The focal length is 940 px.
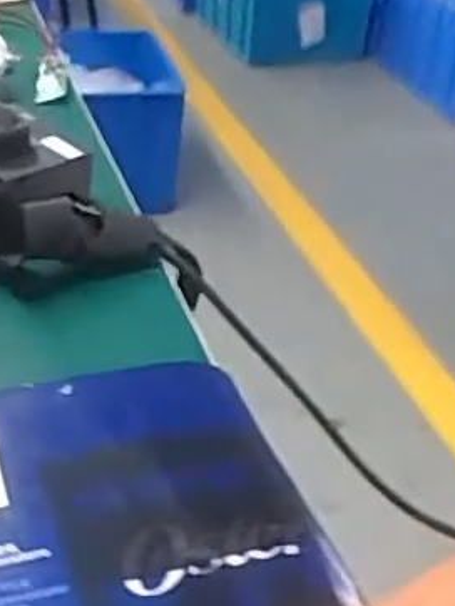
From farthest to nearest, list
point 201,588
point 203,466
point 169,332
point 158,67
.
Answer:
point 158,67 > point 169,332 > point 203,466 > point 201,588

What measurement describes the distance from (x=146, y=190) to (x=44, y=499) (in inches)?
73.09

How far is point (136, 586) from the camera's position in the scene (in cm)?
31.0

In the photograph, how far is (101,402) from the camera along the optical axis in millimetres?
374

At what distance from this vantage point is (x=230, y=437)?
1.202 ft

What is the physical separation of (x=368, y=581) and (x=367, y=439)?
1.076 feet

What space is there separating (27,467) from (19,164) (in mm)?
202

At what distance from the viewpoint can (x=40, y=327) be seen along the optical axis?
0.436 meters

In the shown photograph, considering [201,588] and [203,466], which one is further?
[203,466]

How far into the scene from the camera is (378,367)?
6.031ft

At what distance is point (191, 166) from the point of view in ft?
7.307

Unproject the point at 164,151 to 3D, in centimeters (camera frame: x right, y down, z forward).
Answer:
(-14.6, -35.3, 217.6)

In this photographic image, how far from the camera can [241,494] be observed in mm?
347

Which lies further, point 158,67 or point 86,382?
point 158,67

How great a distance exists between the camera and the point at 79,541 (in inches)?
12.65

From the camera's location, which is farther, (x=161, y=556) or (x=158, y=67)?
(x=158, y=67)

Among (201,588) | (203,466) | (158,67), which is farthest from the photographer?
(158,67)

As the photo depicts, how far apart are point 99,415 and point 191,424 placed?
0.118ft

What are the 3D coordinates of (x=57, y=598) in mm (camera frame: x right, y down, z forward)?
(-54, 94, 303)

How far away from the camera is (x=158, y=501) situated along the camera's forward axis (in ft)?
1.111

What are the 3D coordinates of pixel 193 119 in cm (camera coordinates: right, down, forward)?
(-8.2, -43.4, 221.5)

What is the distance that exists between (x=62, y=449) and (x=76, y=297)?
116mm

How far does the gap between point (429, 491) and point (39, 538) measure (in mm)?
1337
